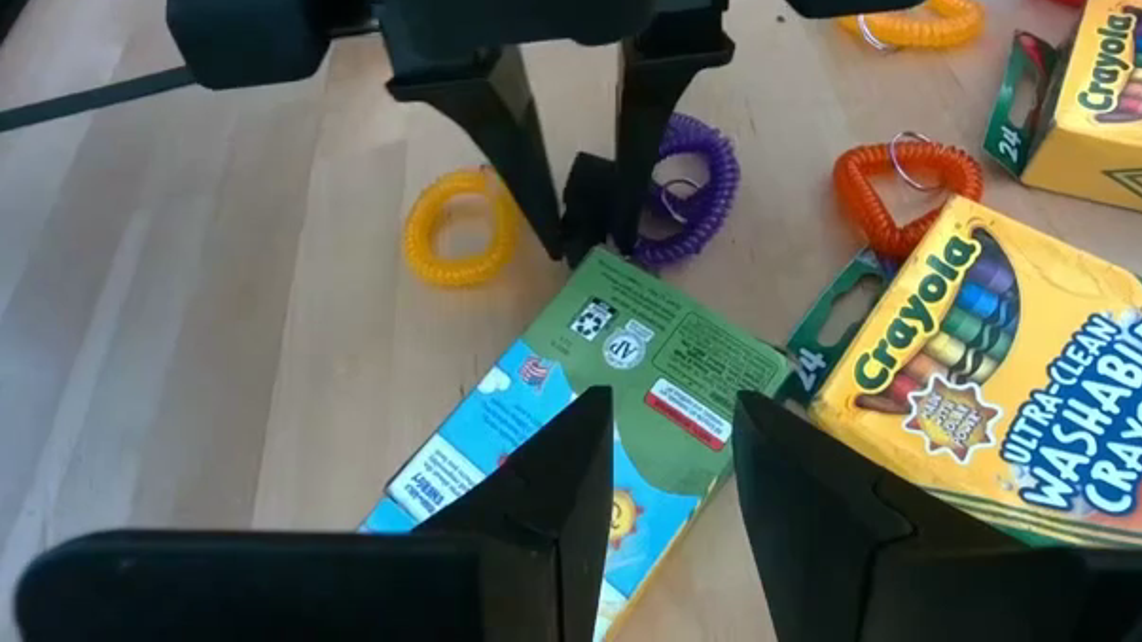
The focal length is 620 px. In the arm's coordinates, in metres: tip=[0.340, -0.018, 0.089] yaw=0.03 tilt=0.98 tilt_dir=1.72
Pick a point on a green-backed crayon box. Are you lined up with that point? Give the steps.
Green-backed crayon box: pixel (620, 336)
Where the gripper would land if lowered vertically: (693, 515)
Gap right in the image ≈ -0.017 m
Gap up in the image ≈ 0.052 m
Image right, in the arm's axes = (cos(yaw), sin(yaw)) = (cos(0.03), sin(0.03)) = (1.000, 0.030)
Image up, in the arm's axes = (-sin(yaw), cos(yaw)) = (-0.030, 1.000)
Move = gap right * image right + gap up * image up = -0.017 * (1.000, 0.030) + 0.052 * (-0.030, 1.000) = (-0.019, 0.051) m
New position = tip + move = (0.340, -0.018) + (-0.019, 0.051) = (0.321, 0.033) m
Distance to move = sqrt((-0.019)^2 + 0.051^2) = 0.054 m
Lined up (within 0.02 m)? 0.054 >= 0.02, so no
